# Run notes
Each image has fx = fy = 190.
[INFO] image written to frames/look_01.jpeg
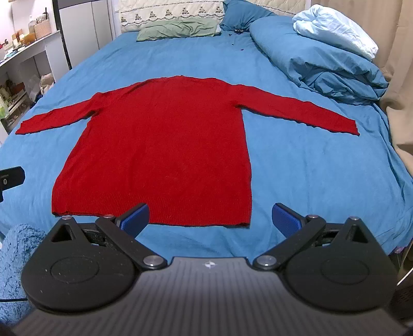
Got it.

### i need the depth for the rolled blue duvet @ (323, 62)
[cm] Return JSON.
{"value_cm": 56.8}

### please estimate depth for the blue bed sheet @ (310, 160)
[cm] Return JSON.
{"value_cm": 28.6}

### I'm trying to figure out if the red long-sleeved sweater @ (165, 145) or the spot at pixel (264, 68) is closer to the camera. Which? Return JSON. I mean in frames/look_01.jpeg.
{"value": "red long-sleeved sweater @ (165, 145)"}

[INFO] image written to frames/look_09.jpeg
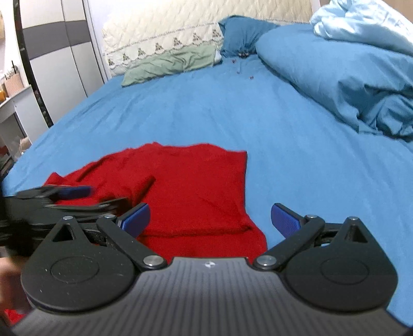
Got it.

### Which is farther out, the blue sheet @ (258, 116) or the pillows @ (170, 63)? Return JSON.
{"value": "pillows"}

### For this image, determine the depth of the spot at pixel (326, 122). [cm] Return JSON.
{"value_cm": 36.2}

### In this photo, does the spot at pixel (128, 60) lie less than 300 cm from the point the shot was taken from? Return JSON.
{"value": true}

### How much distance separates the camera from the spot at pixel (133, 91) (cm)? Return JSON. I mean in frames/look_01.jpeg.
{"value_cm": 45.7}

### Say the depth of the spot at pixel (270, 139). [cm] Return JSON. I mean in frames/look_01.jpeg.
{"value_cm": 32.1}

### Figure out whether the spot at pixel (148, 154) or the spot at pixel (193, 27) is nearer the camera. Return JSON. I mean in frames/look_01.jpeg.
{"value": "spot at pixel (148, 154)"}

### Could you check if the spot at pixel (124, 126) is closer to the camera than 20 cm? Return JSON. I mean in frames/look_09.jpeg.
{"value": false}

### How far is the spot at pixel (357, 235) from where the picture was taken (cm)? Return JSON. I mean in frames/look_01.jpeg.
{"value_cm": 6.7}

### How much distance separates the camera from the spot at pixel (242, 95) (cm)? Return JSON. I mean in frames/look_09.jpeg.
{"value_cm": 56.1}

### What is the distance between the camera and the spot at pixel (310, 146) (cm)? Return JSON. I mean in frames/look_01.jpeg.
{"value_cm": 31.0}

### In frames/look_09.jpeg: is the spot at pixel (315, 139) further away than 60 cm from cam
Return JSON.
{"value": false}

